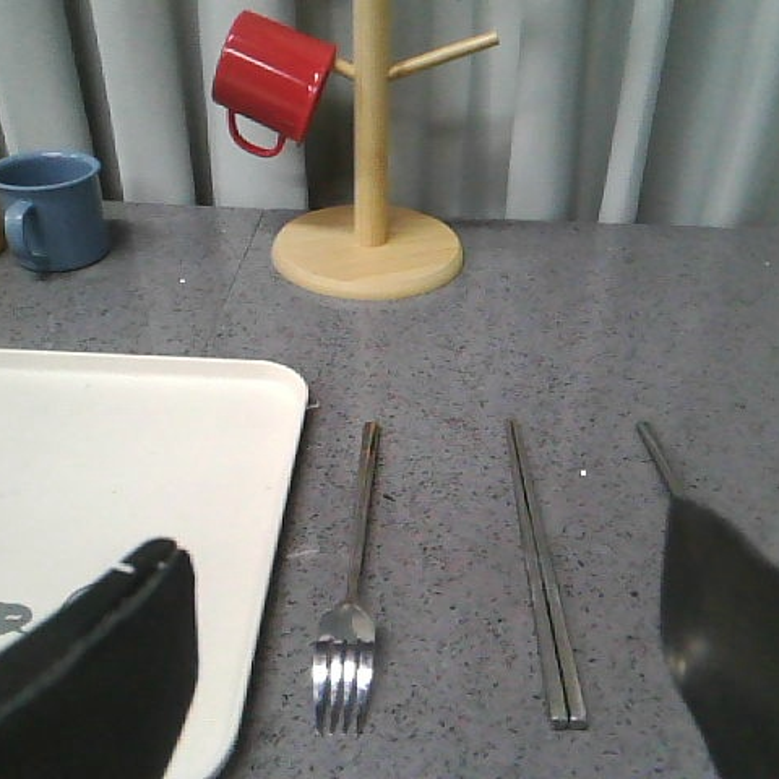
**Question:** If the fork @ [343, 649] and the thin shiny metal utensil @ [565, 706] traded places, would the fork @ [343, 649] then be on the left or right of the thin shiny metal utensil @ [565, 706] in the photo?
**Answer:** right

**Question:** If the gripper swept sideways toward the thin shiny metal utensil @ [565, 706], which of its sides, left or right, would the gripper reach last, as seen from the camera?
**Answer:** right

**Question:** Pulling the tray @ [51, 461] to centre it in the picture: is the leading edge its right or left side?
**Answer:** right

